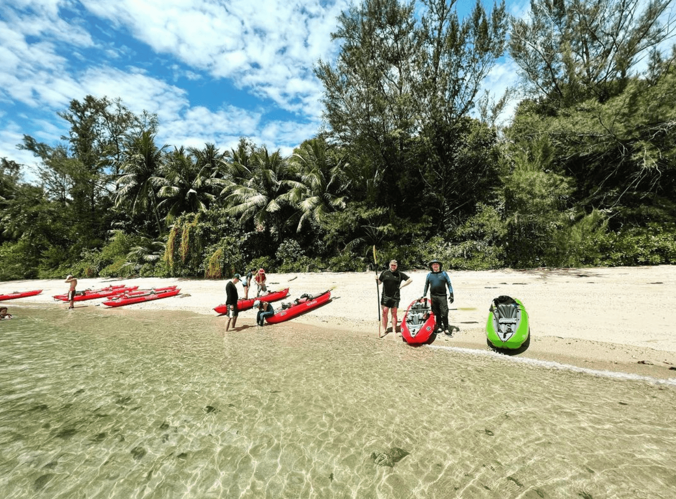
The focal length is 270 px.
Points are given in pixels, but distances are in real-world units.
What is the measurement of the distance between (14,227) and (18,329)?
26745mm

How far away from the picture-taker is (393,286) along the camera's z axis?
745 centimetres

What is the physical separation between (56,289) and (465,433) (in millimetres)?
28106

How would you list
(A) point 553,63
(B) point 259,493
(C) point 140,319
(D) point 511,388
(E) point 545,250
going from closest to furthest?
(B) point 259,493, (D) point 511,388, (C) point 140,319, (E) point 545,250, (A) point 553,63

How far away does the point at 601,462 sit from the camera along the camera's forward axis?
10.7 feet

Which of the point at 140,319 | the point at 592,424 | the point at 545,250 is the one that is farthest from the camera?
the point at 545,250

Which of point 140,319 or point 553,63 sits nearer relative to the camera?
point 140,319

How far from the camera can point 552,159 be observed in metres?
14.8

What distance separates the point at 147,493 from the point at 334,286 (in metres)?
11.1

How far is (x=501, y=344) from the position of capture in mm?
6348

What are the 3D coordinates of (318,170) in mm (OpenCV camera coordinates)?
(-1444, -5793, 20062)

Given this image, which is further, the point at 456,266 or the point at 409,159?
the point at 409,159

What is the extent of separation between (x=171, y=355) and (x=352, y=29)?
67.5 feet

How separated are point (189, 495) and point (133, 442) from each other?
1601mm

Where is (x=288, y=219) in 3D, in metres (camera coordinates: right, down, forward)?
(-3.72, -2.23, 20.53)

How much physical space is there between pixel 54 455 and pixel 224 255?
15746 millimetres

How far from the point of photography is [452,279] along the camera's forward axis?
13.2 meters

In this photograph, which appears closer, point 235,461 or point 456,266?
point 235,461

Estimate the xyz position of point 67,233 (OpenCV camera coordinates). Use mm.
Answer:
(-27630, -1665, 27828)

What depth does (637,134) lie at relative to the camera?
1279 cm

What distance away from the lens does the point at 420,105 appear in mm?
17516

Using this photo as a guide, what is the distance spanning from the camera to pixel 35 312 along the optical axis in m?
14.0

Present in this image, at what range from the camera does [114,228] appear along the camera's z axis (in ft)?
96.0
